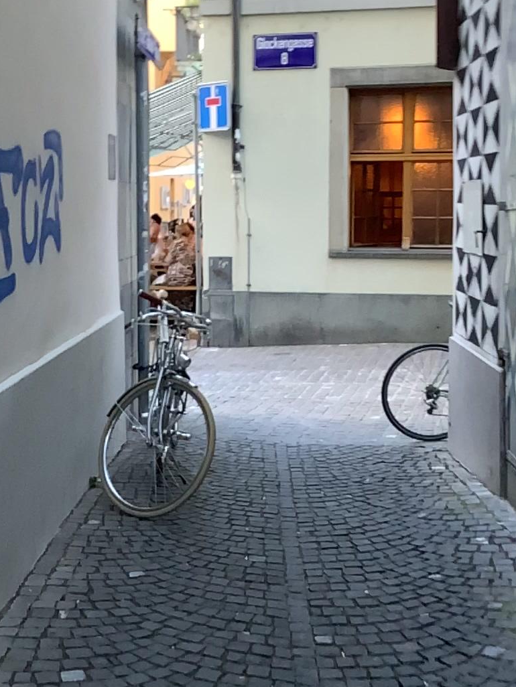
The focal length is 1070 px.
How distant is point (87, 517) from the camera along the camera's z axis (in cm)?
492

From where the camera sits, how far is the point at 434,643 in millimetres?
3544

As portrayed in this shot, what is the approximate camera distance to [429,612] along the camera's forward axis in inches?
150

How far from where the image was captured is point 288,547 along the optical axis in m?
4.58

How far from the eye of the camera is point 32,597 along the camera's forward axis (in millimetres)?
3810

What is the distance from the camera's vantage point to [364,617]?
149 inches
